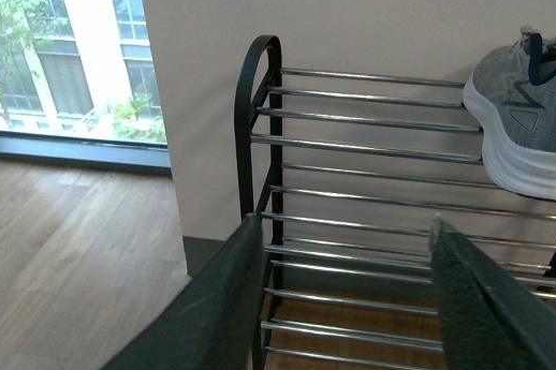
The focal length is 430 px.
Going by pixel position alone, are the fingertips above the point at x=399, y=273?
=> Yes.
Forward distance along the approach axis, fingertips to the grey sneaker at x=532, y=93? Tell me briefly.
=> Estimated 23.7 centimeters.
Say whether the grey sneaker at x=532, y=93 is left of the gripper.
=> No
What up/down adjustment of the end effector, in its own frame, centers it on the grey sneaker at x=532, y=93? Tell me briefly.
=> It's 7.1 centimeters down in the gripper's frame.
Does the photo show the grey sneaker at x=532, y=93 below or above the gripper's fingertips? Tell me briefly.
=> The grey sneaker at x=532, y=93 appears above the gripper's fingertips in the photo.
